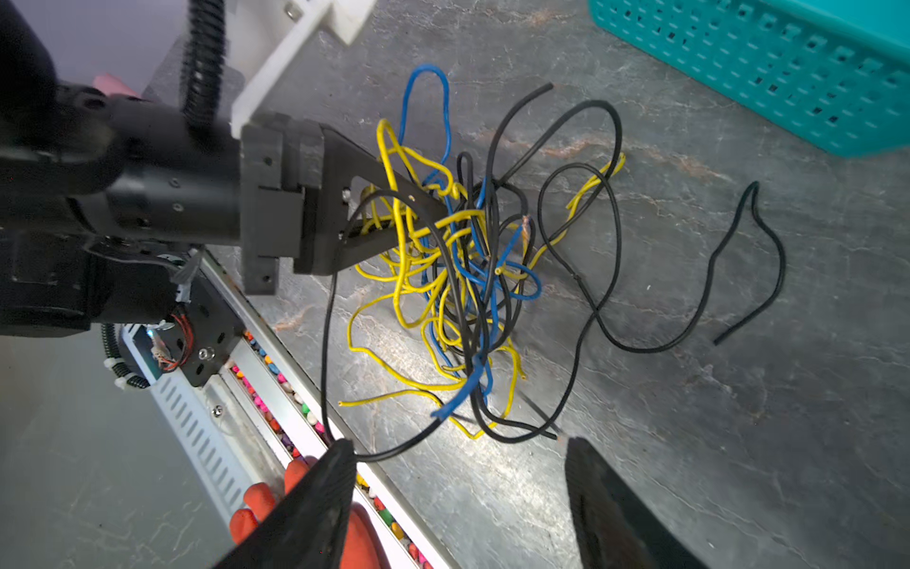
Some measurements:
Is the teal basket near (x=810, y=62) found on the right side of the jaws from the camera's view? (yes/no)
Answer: Yes
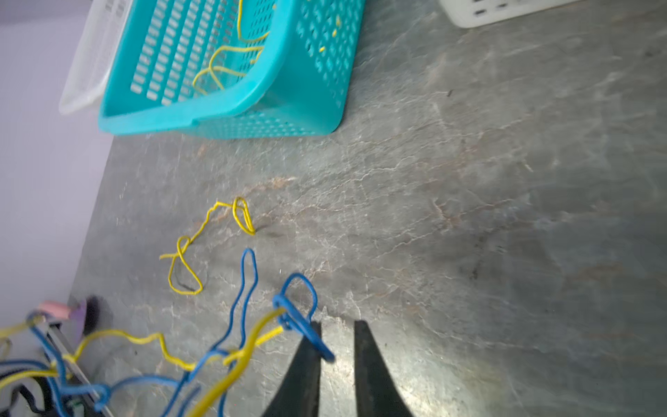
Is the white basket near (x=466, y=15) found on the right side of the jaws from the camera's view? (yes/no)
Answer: Yes
